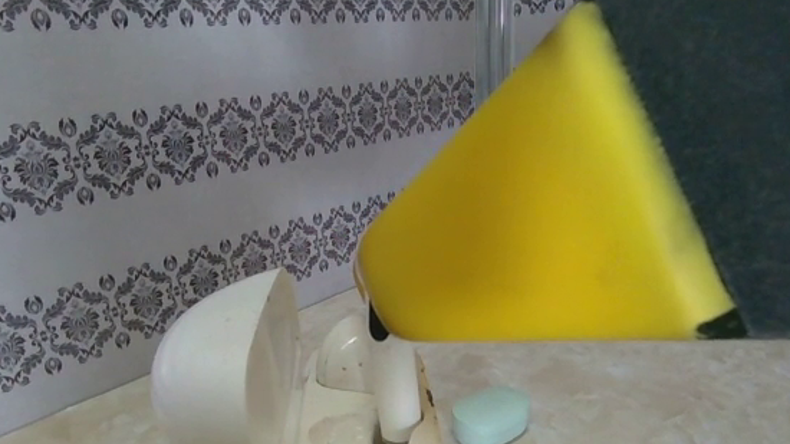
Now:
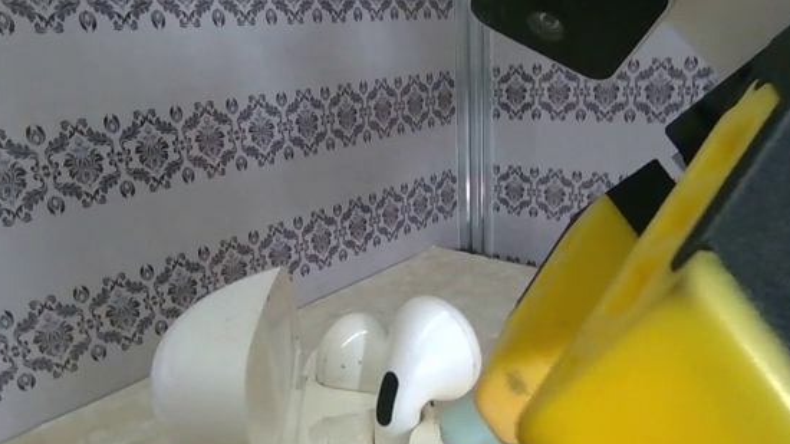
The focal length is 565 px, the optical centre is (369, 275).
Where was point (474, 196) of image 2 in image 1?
hidden
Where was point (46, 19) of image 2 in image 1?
[80, 16]
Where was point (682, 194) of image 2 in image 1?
moved
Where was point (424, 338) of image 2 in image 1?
moved
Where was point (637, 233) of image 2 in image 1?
moved
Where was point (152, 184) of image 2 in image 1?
[178, 177]
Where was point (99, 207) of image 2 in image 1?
[126, 199]
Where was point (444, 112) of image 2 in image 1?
[463, 113]
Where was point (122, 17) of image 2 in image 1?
[152, 15]
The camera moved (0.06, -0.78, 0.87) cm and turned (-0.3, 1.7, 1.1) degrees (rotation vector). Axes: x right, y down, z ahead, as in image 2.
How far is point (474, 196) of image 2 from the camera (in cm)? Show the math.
In image 1: hidden, so can't triangulate
Depth ≈ 84.6 cm
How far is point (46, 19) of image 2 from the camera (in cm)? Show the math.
In image 1: (80, 16)
Lens distortion: small
Corrected for the turn = (80, 16) rotated by (0.3, -1.7, -1.1) degrees = (53, 14)
Disparity in x = 53 − 46 = 7 px, too small to triangulate
Depth ≈ 41.6 cm
